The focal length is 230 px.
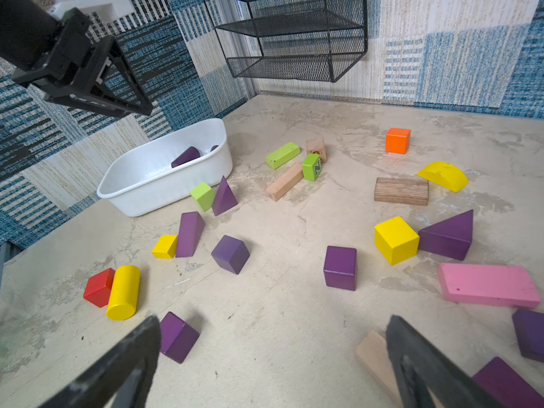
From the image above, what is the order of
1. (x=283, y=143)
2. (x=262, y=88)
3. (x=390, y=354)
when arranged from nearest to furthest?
(x=390, y=354), (x=283, y=143), (x=262, y=88)

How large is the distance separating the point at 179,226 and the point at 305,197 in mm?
214

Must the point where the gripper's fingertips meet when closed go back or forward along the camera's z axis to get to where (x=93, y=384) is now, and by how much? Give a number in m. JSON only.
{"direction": "back", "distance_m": 0.030}

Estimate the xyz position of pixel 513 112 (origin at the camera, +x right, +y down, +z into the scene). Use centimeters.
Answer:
(39.6, -14.1, 36.9)

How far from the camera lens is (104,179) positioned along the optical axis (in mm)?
432

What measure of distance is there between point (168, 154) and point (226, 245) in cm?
33.0

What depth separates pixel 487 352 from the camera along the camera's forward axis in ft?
0.576

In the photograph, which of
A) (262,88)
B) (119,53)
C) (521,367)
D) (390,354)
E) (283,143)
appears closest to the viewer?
(390,354)

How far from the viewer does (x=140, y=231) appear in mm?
405

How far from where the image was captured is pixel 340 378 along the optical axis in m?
0.190

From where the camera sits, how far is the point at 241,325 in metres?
0.242

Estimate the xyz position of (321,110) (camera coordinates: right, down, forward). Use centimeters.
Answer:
(11.5, -20.4, 53.2)

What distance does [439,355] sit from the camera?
71 millimetres

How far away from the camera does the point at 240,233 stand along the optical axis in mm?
335

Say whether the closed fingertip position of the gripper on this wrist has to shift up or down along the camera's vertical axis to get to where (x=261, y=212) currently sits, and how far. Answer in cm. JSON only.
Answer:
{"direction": "up", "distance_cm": 3.8}

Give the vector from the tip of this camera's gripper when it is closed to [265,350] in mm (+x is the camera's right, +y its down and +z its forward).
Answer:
(-8, 80, 125)

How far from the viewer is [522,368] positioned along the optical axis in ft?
0.540

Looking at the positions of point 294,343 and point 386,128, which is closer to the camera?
point 294,343

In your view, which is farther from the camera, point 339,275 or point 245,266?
point 245,266

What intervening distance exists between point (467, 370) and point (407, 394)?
144 mm

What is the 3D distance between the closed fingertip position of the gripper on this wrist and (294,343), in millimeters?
143

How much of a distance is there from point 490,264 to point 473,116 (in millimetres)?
273

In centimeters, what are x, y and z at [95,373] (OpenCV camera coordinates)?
(-5.2, 4.7, 6.8)

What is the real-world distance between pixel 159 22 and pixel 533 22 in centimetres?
71.0

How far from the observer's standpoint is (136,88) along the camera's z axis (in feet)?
0.881

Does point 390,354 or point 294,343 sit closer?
point 390,354

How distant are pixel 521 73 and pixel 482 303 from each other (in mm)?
361
